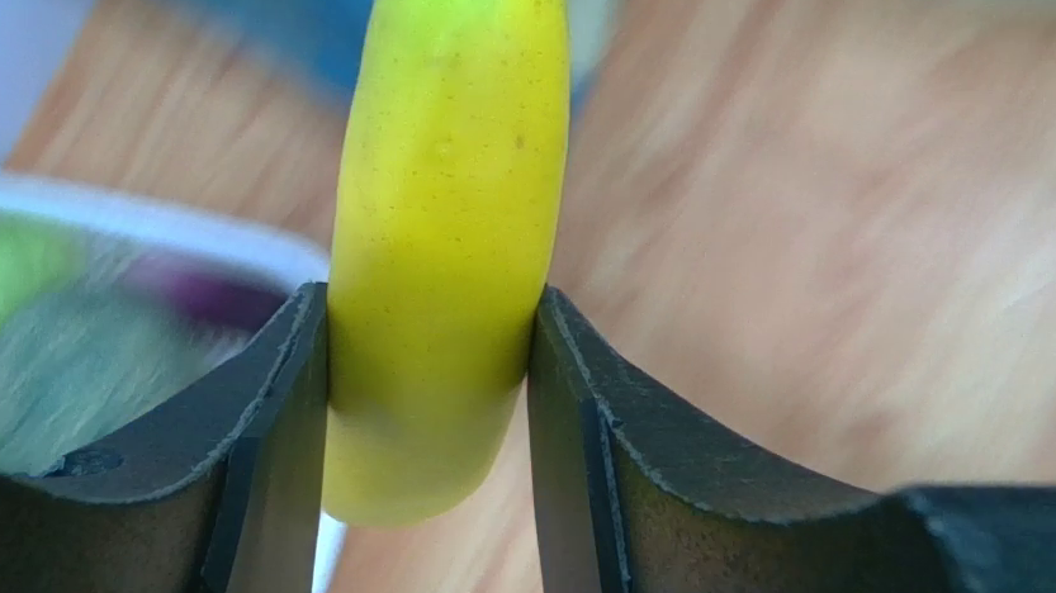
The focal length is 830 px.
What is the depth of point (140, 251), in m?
0.475
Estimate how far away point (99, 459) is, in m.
0.076
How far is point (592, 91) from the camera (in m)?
0.501
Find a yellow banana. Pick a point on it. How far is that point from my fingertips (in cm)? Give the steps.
Where the fingertips would meet: pixel (434, 314), depth ≈ 14.9 cm
Yellow banana: pixel (454, 126), depth ≈ 11.1 cm
Ahead = object depth − fingertip depth = 11.1 − 14.9 = -3.8 cm
Right of the fingertips ≈ 0.3 cm
Down from the fingertips ≈ -3.0 cm
Distance = √(ahead² + right² + down²) = √((-3.8)² + 0.3² + (-3.0)²) = 4.9 cm
